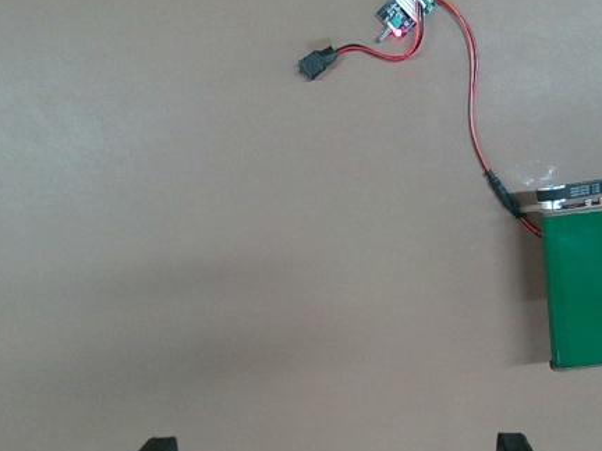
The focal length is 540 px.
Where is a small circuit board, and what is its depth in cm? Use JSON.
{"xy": [396, 14], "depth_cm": 52.3}
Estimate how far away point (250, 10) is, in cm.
53.0
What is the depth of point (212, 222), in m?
0.566
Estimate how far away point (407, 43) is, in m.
0.535
